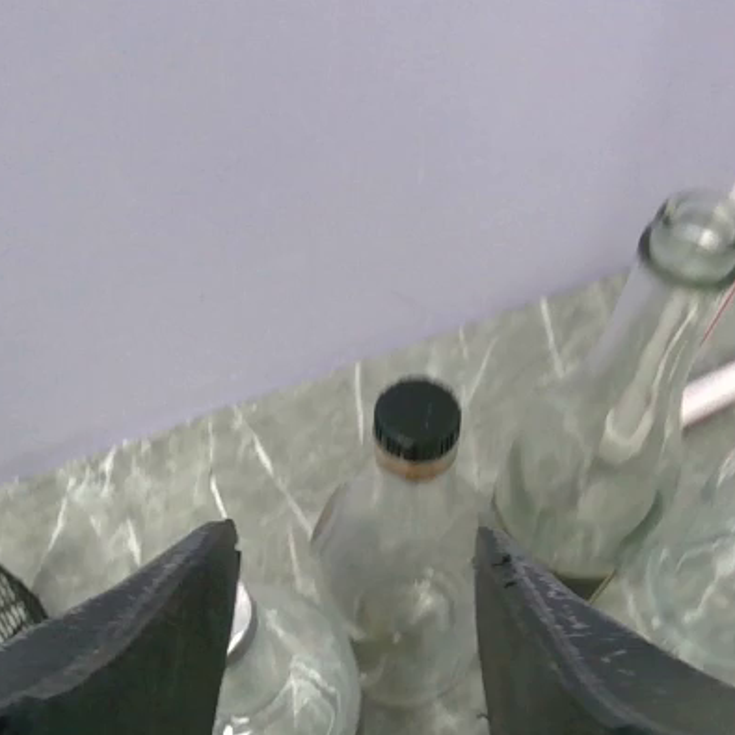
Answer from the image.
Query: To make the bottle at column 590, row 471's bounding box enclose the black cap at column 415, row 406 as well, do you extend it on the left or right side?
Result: Left
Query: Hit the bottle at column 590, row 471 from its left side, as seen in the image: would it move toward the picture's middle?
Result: No
